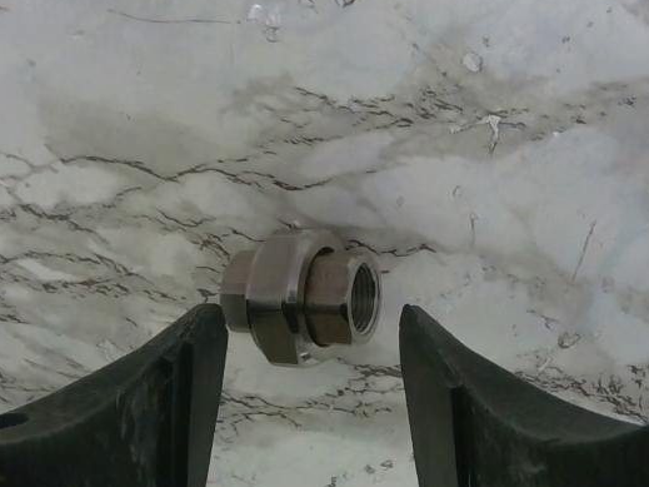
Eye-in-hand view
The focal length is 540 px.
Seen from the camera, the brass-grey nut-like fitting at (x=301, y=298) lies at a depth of 15 centimeters.
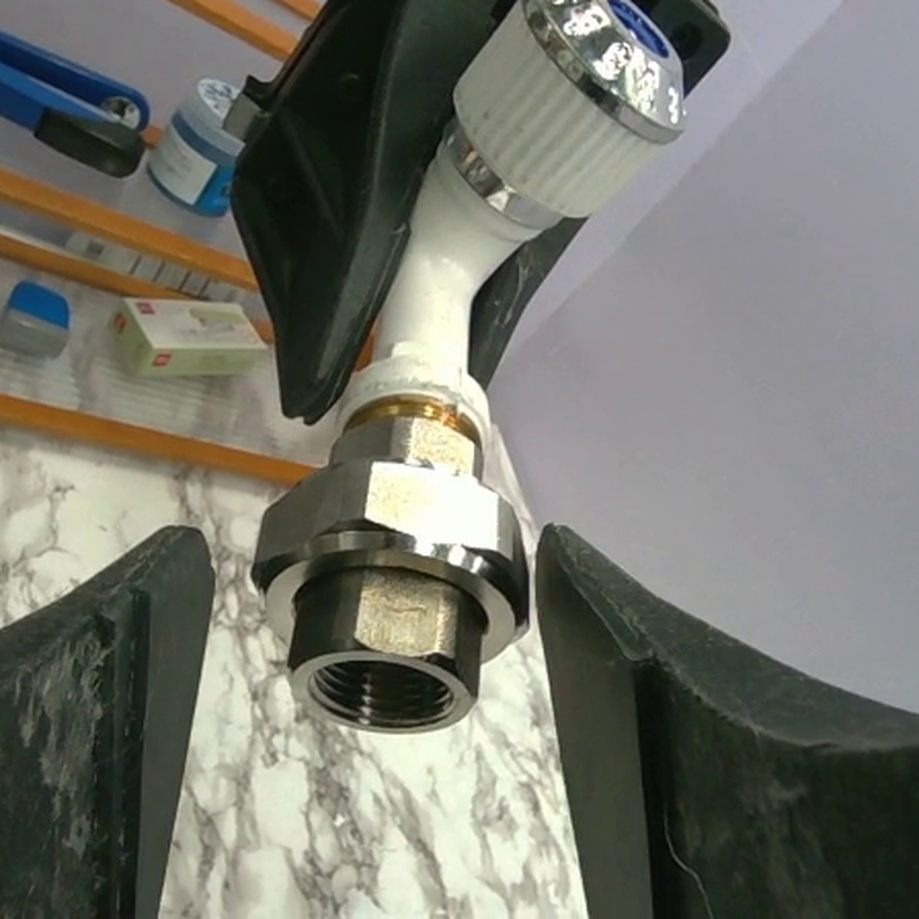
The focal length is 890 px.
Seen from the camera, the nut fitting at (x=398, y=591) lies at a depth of 12 centimeters.
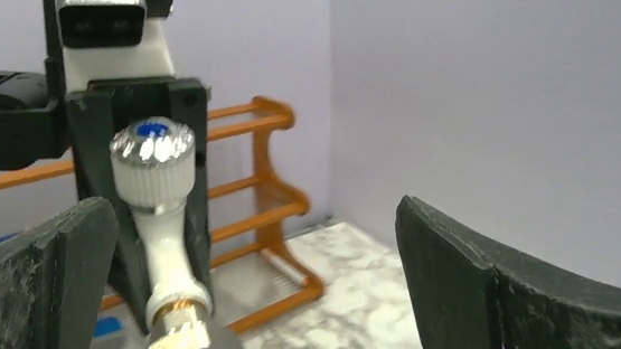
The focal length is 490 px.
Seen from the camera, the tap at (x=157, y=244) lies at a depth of 23 centimeters.
